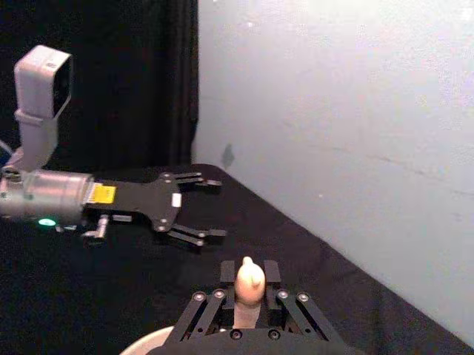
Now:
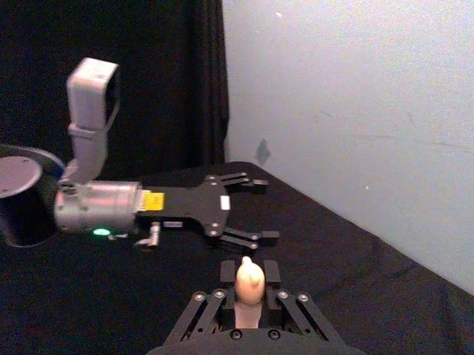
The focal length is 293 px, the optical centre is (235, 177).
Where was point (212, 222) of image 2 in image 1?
[161, 218]
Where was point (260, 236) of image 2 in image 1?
[207, 234]
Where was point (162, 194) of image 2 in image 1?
[113, 188]
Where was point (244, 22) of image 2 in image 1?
[217, 28]
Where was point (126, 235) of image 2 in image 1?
[75, 227]
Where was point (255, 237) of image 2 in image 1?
[202, 235]
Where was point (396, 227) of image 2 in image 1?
[343, 234]
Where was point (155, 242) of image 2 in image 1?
[101, 235]
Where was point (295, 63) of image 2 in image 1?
[262, 72]
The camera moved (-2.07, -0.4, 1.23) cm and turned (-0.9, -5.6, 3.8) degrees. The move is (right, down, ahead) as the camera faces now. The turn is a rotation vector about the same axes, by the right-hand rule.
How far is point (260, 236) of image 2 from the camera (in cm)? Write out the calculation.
In image 1: (207, 234)
Lens distortion: small
With the camera's turn undone = (207, 234) rotated by (0.9, 5.6, -3.8) degrees = (239, 230)
Parallax in x = 239 − 260 = -21 px
Pixels from centre = 239 − 235 = 4 px
Depth = (focal length × move right − pixels from centre × move ahead) ÷ parallax = (293 × (-2.07) − 4 × 1.23) ÷ (-21) = (-606.51 − 4.92) ÷ (-21) = -611.43 ÷ (-21) = 29.1 cm
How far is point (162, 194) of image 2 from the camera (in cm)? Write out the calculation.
In image 1: (113, 188)
Lens distortion: small
With the camera's turn undone = (113, 188) rotated by (0.9, 5.6, -3.8) degrees = (146, 190)
Parallax in x = 146 − 162 = -16 px
Pixels from centre = 146 − 235 = -89 px
Depth = (focal length × move right − pixels from centre × move ahead) ÷ parallax = (293 × (-2.07) − (-89) × 1.23) ÷ (-16) = (-606.51 − (-109.47)) ÷ (-16) = -497.04 ÷ (-16) = 31.1 cm
